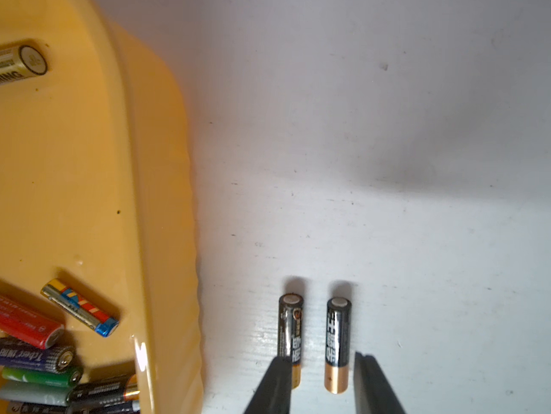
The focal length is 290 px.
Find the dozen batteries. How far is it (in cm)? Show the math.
Position in the image: (56, 374)
Opposite edges: (3, 377), (81, 377)
Apparent size = 81 − 3 = 78 px
Real size ≈ 4.4 cm
Depth = focal length × real size ÷ apparent size = 290 × 4.4 ÷ 78 = 16.4 cm
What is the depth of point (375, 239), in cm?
15.7
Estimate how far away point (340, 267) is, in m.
0.161
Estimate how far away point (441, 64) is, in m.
0.142
